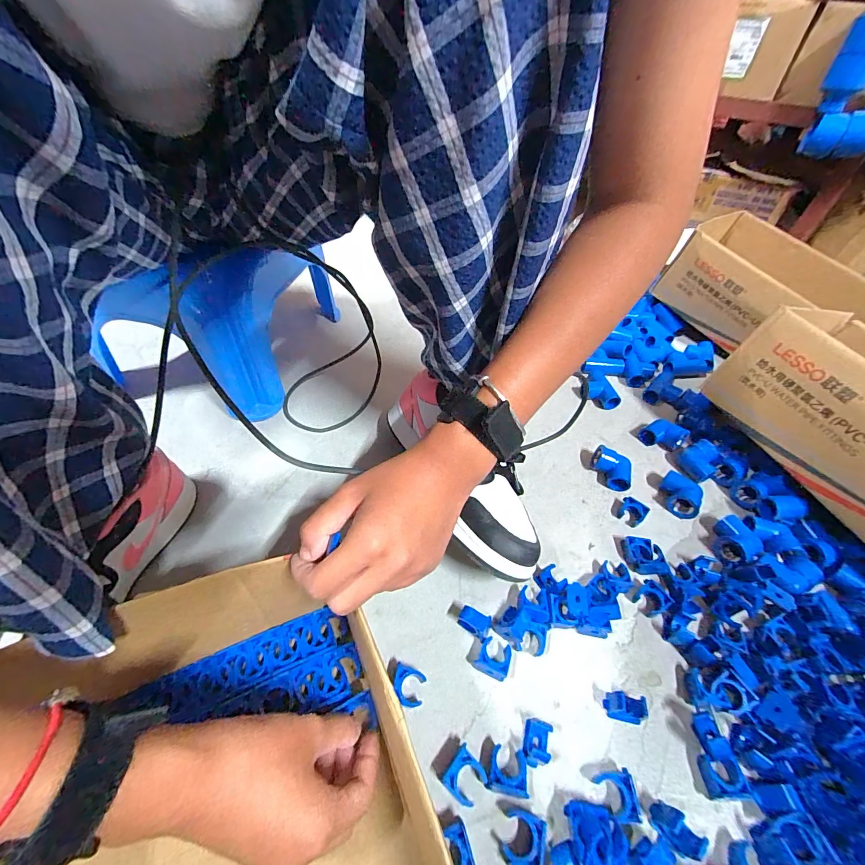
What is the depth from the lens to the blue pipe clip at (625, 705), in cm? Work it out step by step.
Edge pixels: (601, 701), (648, 714)
Real span across the view: about 3.9 cm
Span in the image = sqrt((648 - 601)^2 + (714 - 701)^2) = 49 px
Focal length: about 380 px
Distance = focal length * real span / span in the image = 380 * 3.9 / 49 = 30.2 cm
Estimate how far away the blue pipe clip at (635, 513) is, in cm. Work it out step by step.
Edge pixels: (620, 501), (645, 518)
Real span across the view: about 3.5 cm
Span in the image = sqrt((645 - 620)^2 + (518 - 501)^2) = 30 px
Distance = focal length * real span / span in the image = 380 * 3.5 / 30 = 44.3 cm
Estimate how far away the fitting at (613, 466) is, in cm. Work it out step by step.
Edge pixels: (610, 449), (610, 490)
Real span across the view: about 5.1 cm
Span in the image = 490 - 449 = 41 px
Distance = focal length * real span / span in the image = 380 * 5.1 / 41 = 47.3 cm
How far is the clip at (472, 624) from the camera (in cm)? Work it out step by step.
Edge pixels: (458, 614), (490, 629)
Real span across the view: about 3.2 cm
Span in the image = sqrt((490 - 458)^2 + (629 - 614)^2) = 35 px
Distance = focal length * real span / span in the image = 380 * 3.2 / 35 = 34.7 cm
